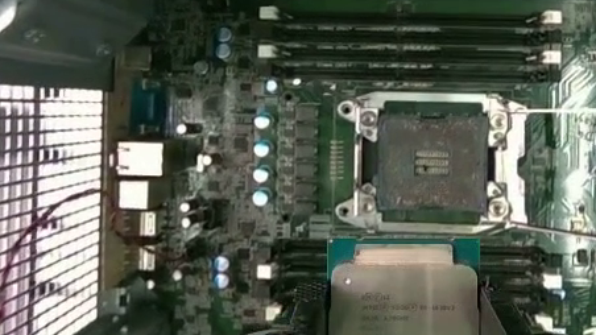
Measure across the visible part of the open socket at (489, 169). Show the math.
Real size: about 7.3 cm
Edge pixels: (487, 231), (492, 95)
Size in pixels = sqrt((492 - 487)^2 + (231 - 95)^2) = 136 px
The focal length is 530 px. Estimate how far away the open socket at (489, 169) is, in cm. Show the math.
Depth = focal length * real size / size in pixels = 530 * 7.3 / 136 = 28.4 cm
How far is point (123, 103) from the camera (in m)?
0.271
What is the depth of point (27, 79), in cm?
19.3
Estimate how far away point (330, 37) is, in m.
0.286
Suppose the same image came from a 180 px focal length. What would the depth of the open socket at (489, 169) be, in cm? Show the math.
Depth = focal length * real size / size in pixels = 180 * 7.3 / 136 = 9.7 cm
